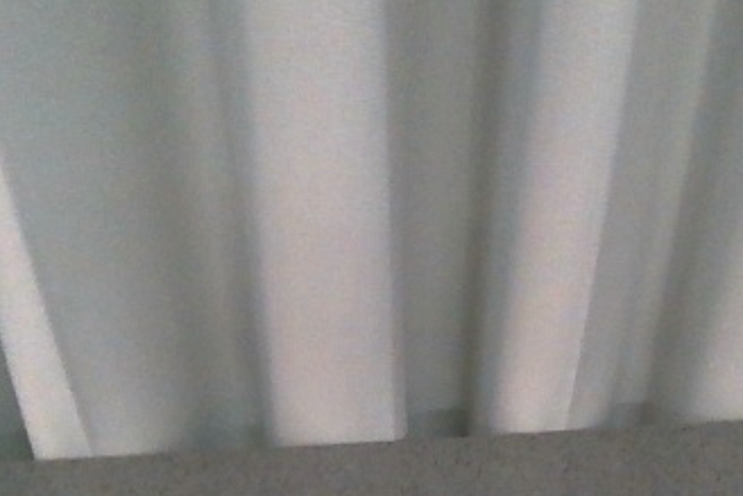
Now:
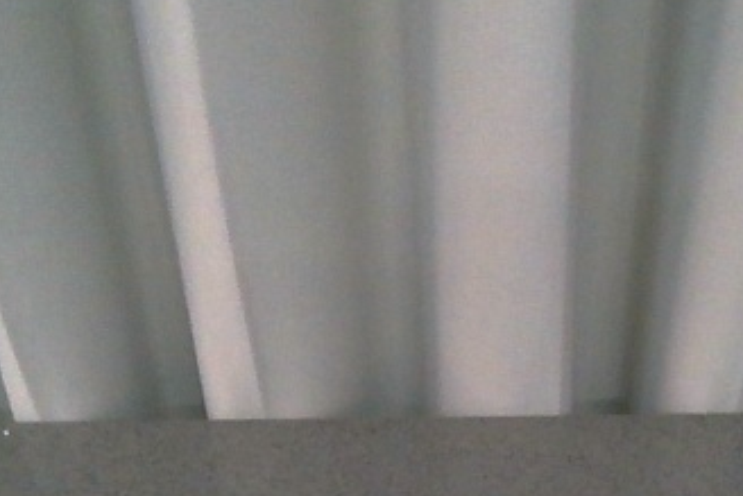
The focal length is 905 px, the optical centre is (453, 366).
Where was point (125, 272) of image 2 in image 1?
out of view
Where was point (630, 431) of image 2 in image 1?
[463, 455]
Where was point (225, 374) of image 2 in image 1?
[44, 408]
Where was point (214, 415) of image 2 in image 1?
[39, 455]
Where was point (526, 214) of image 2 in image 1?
[350, 251]
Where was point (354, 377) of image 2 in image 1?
[185, 406]
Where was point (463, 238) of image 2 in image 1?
[287, 274]
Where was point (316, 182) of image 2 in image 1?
[129, 220]
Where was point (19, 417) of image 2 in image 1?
out of view
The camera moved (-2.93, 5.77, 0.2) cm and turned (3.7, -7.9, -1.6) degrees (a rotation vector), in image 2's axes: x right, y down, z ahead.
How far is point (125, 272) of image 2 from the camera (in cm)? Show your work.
Match in image 1: out of view, so can't triangulate
Depth by eye: about 61.0 cm
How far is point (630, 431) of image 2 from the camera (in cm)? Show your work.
Match in image 1: (463, 455)
Lens distortion: small
Without the rotation = (463, 455) rotated by (-3.7, 7.9, 1.6) degrees = (586, 518)
Shift in y = 518 - 431 = 87 px
Pixels from centre = 518 - 366 = 152 px
Depth = (focal length * move down - pixels from centre * move ahead) / shift = (905 * 5.77 - 152 * 0.2) / 87 = (5221.85 - 30.4) / 87 = 5191.45 / 87 = 59.7 cm
